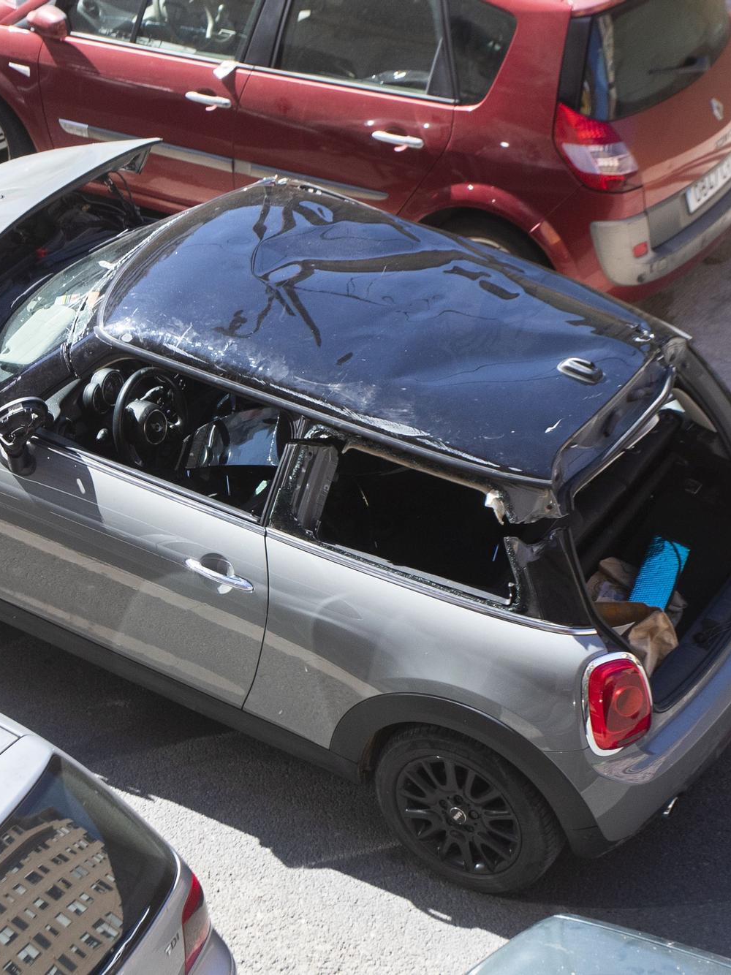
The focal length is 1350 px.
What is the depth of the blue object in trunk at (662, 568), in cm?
420.3
